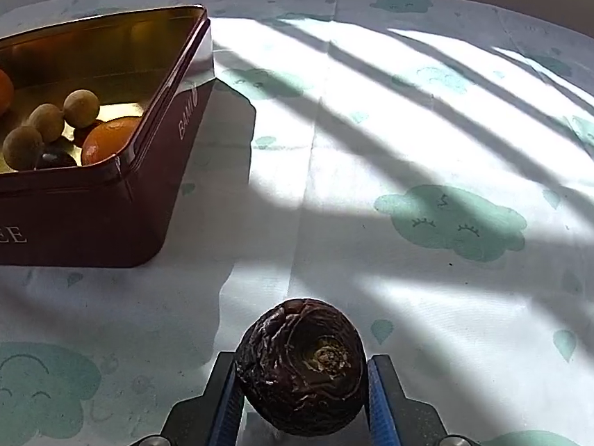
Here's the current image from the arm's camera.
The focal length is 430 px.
**Determine whether the dark wrinkled fruit @ x=299, y=360 is wider than 9 cm. Write 1 for yes and 0 for no.**
0

